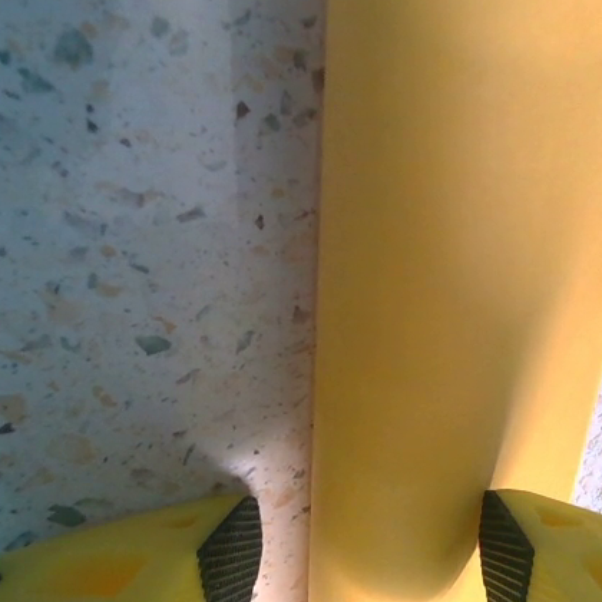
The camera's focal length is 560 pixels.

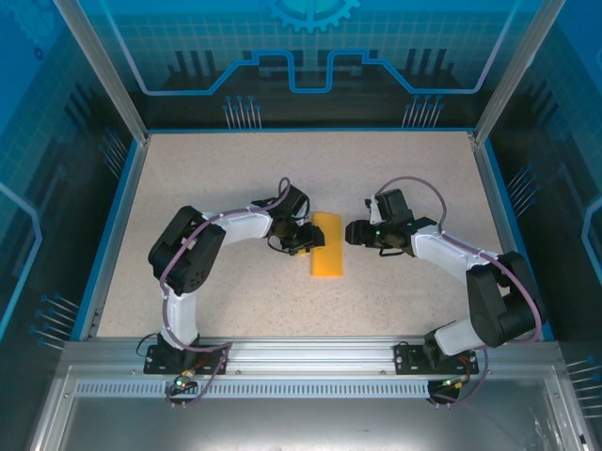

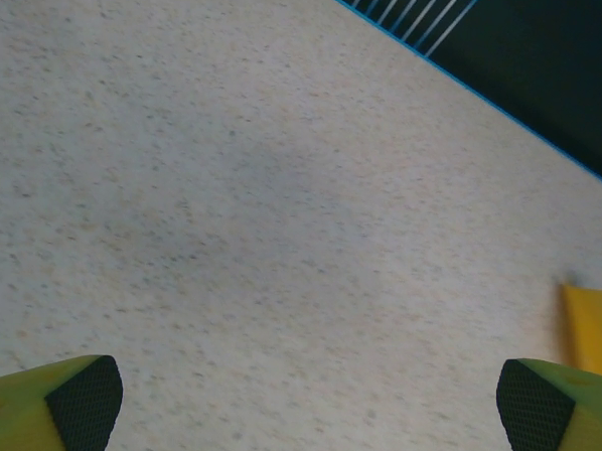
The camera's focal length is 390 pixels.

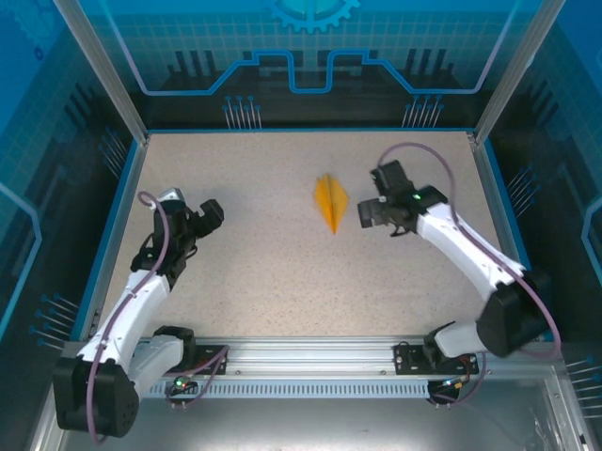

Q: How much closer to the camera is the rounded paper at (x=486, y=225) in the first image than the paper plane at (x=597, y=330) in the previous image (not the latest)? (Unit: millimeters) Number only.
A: 295
